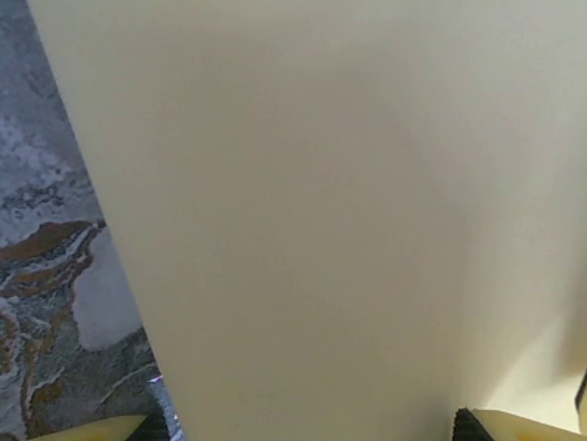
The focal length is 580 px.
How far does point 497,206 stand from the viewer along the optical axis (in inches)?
3.80

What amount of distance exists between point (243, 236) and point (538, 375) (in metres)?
0.070

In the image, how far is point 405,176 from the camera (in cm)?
8.8

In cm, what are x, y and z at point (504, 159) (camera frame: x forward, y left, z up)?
(9.4, -3.4, 1.0)

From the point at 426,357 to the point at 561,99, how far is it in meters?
0.049

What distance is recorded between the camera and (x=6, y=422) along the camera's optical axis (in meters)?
0.083

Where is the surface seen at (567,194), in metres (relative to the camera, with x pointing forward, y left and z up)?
(0.102, -0.048, 0.005)

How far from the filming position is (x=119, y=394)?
0.088 meters

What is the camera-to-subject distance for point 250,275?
0.085m

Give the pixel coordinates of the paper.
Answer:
[323,163]

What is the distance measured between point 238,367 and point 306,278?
0.058ft

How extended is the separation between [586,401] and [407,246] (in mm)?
49

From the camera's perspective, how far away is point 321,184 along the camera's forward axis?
0.276ft

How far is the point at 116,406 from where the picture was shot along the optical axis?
8.8 cm

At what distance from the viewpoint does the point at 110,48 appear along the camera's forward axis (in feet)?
0.231
